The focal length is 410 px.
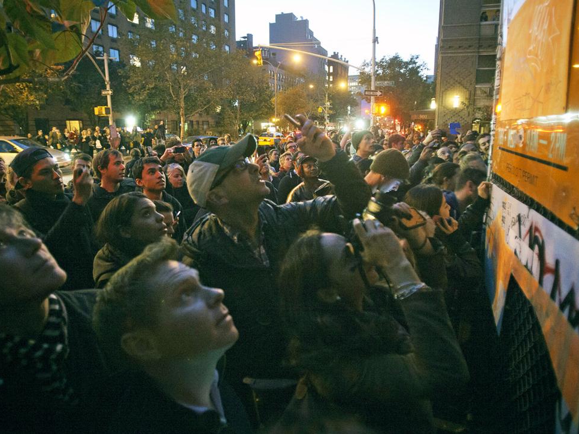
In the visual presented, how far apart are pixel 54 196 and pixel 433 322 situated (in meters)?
3.51

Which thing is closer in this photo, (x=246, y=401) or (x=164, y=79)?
(x=246, y=401)

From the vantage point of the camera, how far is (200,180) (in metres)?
2.35

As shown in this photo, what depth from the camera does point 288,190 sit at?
6.23 m

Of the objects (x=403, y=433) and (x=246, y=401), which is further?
(x=246, y=401)

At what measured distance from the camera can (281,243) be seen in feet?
7.79

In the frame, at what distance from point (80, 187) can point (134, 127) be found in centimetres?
3070

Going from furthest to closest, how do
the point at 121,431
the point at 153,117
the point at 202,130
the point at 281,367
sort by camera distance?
1. the point at 202,130
2. the point at 153,117
3. the point at 281,367
4. the point at 121,431

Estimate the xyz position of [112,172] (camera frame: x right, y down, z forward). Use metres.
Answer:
(-1.91, -0.48, 4.37)

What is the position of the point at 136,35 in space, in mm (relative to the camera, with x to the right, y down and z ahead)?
(-12825, -15179, 34029)

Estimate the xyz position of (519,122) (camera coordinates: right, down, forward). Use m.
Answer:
(1.50, -0.62, 2.69)

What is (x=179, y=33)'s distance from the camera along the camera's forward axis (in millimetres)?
32953

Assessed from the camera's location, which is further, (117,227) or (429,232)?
(117,227)

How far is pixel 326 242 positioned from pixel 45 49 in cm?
153

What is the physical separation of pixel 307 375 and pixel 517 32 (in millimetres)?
2928

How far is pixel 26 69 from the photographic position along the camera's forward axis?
187 cm

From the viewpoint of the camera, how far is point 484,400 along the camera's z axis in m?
3.09

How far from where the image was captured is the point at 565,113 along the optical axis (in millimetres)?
1680

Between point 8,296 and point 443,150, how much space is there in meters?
8.07

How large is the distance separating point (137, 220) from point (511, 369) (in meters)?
2.41

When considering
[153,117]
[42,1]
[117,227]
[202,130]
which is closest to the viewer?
[42,1]

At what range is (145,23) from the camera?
33.7 m

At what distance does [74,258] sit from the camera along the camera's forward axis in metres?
3.00
